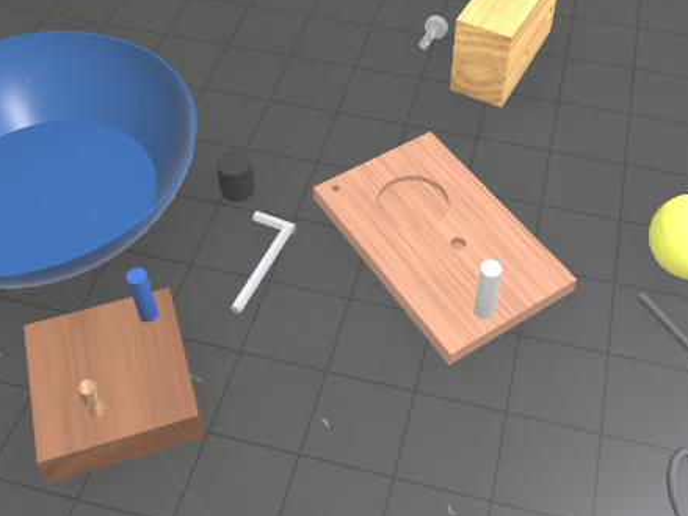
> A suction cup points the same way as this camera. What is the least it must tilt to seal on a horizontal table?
37°.
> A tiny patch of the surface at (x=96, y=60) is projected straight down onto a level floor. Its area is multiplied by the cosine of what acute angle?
62°.
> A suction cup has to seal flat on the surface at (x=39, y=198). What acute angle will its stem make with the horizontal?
90°.
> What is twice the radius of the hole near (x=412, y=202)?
38 mm.
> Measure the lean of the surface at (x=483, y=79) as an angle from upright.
0°.
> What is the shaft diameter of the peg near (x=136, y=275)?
9 mm.
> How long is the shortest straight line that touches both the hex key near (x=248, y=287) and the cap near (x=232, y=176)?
13 mm.
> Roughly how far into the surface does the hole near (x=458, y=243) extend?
4 mm.
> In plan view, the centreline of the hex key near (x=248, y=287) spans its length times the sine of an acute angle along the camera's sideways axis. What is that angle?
26°.
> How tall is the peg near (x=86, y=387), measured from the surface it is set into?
20 mm.
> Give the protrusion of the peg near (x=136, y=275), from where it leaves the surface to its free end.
30 mm.
